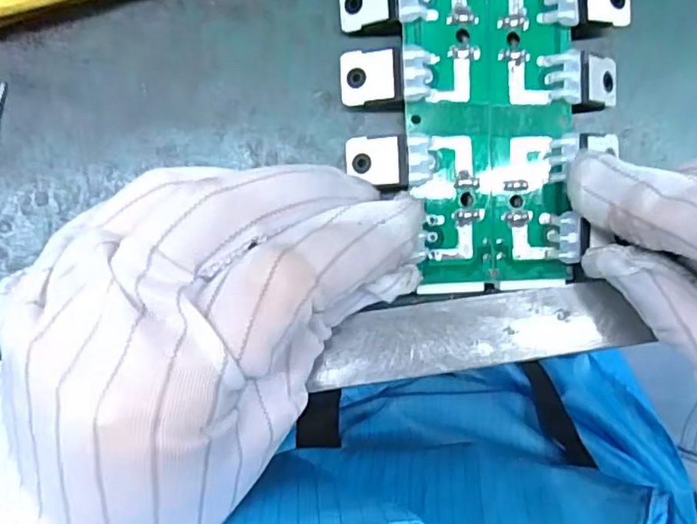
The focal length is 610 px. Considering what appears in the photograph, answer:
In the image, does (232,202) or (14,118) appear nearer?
(232,202)

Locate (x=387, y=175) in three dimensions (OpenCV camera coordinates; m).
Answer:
(0.013, -0.027, 0.191)

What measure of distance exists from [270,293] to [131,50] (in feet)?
0.36

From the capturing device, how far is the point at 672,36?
204 millimetres

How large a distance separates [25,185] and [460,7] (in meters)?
0.15

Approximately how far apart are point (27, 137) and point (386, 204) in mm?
118

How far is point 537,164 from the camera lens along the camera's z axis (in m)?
0.19

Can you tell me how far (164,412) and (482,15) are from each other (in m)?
0.15

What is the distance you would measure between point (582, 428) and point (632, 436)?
0.126 ft

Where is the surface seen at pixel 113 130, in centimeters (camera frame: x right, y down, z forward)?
(-7.3, -4.1, 20.6)

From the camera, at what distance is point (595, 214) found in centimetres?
17.8

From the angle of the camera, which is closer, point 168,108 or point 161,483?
point 161,483

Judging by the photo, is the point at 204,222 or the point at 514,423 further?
the point at 514,423

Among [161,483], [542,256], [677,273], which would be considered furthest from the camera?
[542,256]

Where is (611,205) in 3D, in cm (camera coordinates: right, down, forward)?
(7.8, -1.7, 17.5)

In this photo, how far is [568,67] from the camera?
19.0 centimetres

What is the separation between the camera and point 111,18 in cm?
20.4

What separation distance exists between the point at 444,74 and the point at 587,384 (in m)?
0.26

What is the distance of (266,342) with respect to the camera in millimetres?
141

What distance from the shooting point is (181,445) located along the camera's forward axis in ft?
0.45

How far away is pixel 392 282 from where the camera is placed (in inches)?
6.87

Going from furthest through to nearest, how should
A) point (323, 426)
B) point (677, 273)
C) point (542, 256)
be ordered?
point (323, 426) → point (542, 256) → point (677, 273)

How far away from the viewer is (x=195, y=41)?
20.5cm
